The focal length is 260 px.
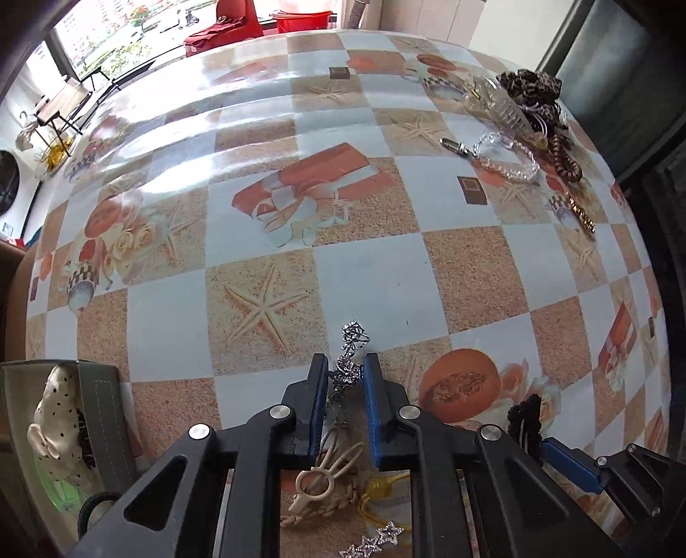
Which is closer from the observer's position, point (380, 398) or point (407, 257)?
point (380, 398)

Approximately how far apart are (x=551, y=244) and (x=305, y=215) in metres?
0.192

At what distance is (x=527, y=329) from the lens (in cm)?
14.6

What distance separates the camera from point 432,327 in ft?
0.468

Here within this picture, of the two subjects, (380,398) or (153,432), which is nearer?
(380,398)

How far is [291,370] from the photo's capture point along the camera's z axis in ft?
0.435

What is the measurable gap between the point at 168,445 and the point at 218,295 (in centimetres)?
10.0

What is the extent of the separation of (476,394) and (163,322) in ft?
0.631

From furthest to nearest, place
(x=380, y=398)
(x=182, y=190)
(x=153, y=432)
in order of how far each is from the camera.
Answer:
(x=182, y=190) > (x=153, y=432) > (x=380, y=398)

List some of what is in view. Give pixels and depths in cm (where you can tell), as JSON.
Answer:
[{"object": "white dotted scrunchie", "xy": [56, 412]}, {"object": "grey box", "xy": [103, 408]}, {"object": "silver sparkly hair ornament", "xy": [353, 337], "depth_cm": 13.8}]

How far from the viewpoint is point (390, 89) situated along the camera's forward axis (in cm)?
19.9

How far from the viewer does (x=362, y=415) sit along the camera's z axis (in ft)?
0.420

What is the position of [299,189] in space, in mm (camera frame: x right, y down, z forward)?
(-30, -68, 162)

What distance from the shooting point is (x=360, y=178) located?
16.6cm

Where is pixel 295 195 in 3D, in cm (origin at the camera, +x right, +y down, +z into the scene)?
(-3.2, -6.3, 16.0)

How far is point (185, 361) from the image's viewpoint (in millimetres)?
129

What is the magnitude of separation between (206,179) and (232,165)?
0.021m

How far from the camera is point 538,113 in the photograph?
187 millimetres
